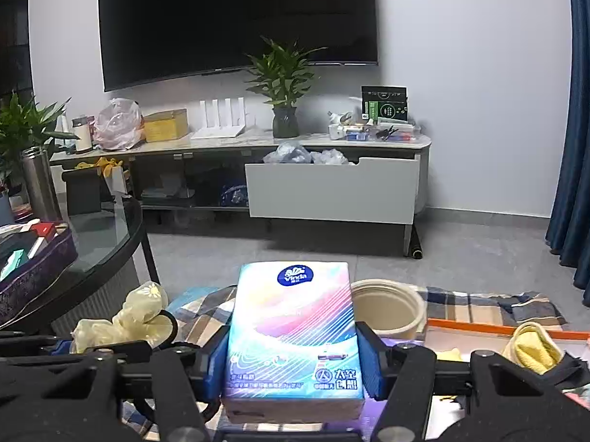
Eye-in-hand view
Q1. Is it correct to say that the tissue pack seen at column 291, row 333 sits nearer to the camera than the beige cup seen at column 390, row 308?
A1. Yes.

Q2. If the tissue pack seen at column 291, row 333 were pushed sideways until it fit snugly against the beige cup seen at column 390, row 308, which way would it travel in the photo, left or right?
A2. Right.

